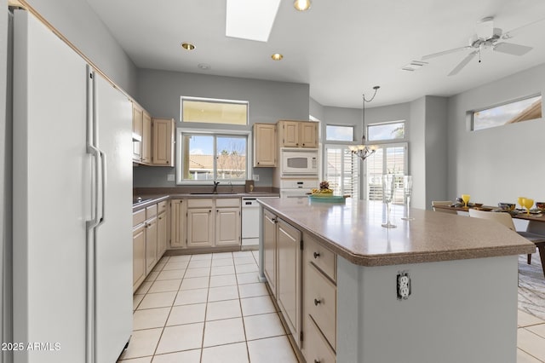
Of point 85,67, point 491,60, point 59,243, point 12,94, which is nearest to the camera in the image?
point 12,94

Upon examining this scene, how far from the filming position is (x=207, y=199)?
384cm

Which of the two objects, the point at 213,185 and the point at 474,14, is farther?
the point at 213,185

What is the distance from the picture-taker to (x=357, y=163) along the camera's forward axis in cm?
666

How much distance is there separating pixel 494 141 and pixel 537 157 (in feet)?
2.69

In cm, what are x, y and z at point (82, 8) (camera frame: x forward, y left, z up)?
(248, 198, 179)

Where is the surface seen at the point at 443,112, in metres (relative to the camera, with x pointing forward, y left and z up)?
(5.77, -4.13, 1.66)

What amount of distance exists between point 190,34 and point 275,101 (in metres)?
1.97

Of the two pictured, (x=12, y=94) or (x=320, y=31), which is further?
(x=320, y=31)

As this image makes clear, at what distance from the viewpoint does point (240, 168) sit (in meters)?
4.69

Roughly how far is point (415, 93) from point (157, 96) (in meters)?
5.53

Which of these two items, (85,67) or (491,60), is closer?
(85,67)

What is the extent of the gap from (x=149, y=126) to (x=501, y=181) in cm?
655

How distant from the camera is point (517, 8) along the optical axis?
2689 mm

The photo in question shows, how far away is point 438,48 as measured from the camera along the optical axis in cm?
355

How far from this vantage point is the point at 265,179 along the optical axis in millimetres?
4707

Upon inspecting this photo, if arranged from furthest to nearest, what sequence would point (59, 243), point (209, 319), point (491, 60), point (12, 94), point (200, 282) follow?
1. point (491, 60)
2. point (200, 282)
3. point (209, 319)
4. point (59, 243)
5. point (12, 94)

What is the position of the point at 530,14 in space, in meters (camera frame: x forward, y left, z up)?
(2.81, -3.04, 1.96)

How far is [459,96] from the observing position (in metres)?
5.53

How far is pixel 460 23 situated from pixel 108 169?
408 centimetres

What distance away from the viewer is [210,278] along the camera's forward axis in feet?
9.36

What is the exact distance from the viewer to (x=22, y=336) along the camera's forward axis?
79 centimetres

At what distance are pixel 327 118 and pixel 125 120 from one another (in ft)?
18.6
